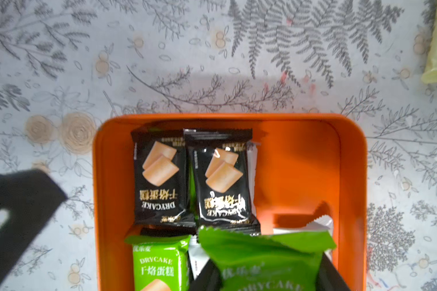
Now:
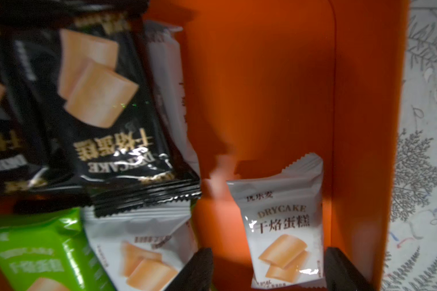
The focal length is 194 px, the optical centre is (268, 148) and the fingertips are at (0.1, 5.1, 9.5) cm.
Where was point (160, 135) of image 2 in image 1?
[247, 198]
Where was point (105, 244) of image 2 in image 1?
[199, 260]
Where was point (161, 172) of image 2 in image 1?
[243, 219]
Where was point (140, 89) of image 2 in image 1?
[242, 175]
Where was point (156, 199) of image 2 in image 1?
[235, 234]
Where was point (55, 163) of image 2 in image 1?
[187, 208]
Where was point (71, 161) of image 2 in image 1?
[200, 208]
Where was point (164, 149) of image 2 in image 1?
[247, 206]
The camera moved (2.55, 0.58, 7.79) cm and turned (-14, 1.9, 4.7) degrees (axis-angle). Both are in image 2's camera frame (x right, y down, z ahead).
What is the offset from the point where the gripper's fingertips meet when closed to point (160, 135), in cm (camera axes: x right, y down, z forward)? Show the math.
In image 1: (247, 198)
Lens distortion: small
Corrected for the turn = (247, 198) rotated by (14, -1.9, -4.7) degrees = (243, 151)
Disparity in x = 243 - 160 = 83 px
Pixels from centre = 243 - 268 = -25 px
Depth = (focal length · move right - pixels from centre · move ahead) / disparity = (194 · 2.55 - (-25) · 7.79) / 83 = (494.7 - (-194.75)) / 83 = 689.45 / 83 = 8.3 cm
Right of the camera = (x - centre x) · depth / focal length = (160 - 268) · 8.3 / 194 = -4.6 cm
Down from the camera = (y - centre y) · depth / focal length = (135 - 148) · 8.3 / 194 = -0.6 cm
Offset = (right, down, depth) - fingertips = (-4.6, -0.6, 8.3) - (0.1, 5.1, 9.5) = (-4.7, -5.7, -1.2) cm
Between the fingers? no
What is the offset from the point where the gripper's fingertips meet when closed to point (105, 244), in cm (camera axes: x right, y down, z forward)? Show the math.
In image 1: (199, 260)
Lens distortion: small
Corrected for the turn = (199, 260) rotated by (14, -1.9, -4.7) degrees = (206, 209)
Disparity in x = 206 - 105 = 101 px
Pixels from centre = 206 - 268 = -62 px
Depth = (focal length · move right - pixels from centre · move ahead) / disparity = (194 · 2.55 - (-62) · 7.79) / 101 = (494.7 - (-482.98)) / 101 = 977.68 / 101 = 9.7 cm
Right of the camera ≈ -8.2 cm
Down from the camera ≈ 4.5 cm
Offset = (right, down, depth) - fingertips = (-8.2, 4.5, 9.7) - (0.1, 5.1, 9.5) = (-8.3, -0.6, 0.2) cm
Between the fingers? no
